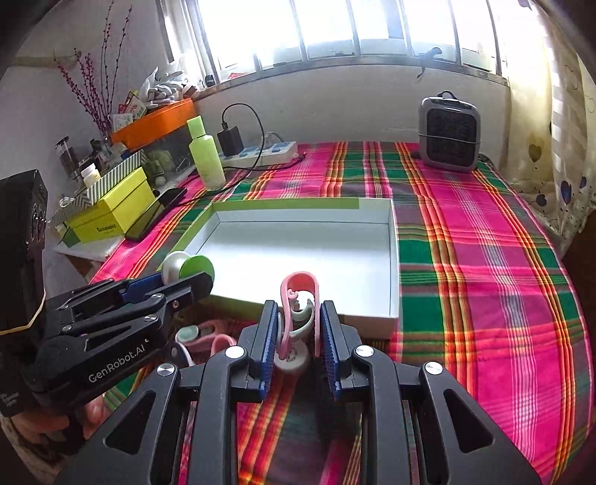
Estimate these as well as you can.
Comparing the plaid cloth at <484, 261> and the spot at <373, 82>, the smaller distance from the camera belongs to the plaid cloth at <484, 261>.
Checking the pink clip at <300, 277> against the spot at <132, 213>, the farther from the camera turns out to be the spot at <132, 213>.
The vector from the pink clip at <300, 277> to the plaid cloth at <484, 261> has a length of 8.3 inches.
